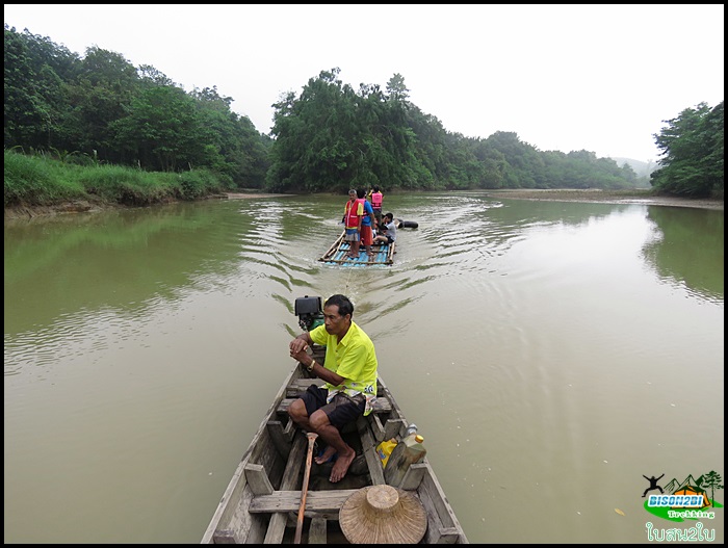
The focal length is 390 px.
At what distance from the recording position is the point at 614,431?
3.05 m

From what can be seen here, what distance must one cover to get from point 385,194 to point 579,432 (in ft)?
104

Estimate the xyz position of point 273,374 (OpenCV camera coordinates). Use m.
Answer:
(-0.90, 1.00, 3.86)

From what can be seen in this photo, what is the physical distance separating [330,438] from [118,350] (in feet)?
10.1

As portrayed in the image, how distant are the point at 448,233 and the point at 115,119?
22998 mm

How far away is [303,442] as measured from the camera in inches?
107

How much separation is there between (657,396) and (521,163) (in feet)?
244

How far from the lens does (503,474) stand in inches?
103

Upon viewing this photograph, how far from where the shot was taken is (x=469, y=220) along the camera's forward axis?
15812 mm

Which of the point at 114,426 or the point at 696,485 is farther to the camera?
the point at 114,426

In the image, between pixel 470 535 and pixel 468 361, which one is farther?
pixel 468 361

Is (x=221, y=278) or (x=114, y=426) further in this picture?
(x=221, y=278)

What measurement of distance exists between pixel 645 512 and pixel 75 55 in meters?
42.2

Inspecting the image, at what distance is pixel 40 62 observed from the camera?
26.7 metres

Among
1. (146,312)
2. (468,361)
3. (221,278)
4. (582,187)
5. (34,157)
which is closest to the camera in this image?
(468,361)

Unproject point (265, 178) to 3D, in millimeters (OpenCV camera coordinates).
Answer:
(-9193, -8950, 36438)

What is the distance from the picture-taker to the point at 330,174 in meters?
32.4

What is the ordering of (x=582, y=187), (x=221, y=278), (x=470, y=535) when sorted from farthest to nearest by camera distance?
(x=582, y=187) → (x=221, y=278) → (x=470, y=535)

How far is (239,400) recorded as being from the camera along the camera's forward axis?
11.2 ft

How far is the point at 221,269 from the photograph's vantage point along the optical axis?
7.72 meters

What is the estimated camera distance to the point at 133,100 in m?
23.0

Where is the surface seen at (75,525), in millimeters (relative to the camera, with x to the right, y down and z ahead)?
(-1639, 1430, 2213)

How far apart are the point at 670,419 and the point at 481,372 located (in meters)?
1.53
